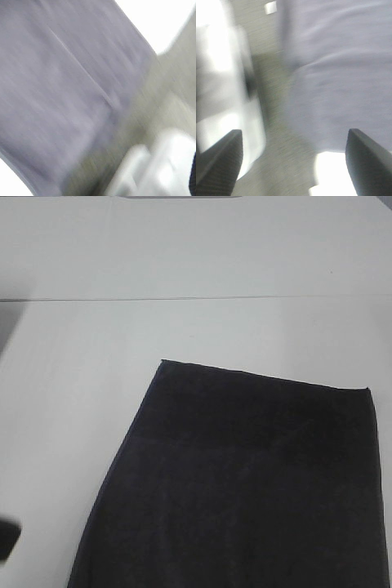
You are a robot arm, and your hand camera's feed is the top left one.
**Question:** The gripper needs to line up with the towel at (38, 66); what side-to-side move does that take? Roughly is fine. Tell me briefly.
**Answer:** Should be 3 inches to the left.

**Question:** What's the forward offset of the towel at (38, 66) from the fingertips along the tool axis? Roughly is fine. Tell me briefly.
**Answer:** Looks like 11 inches.

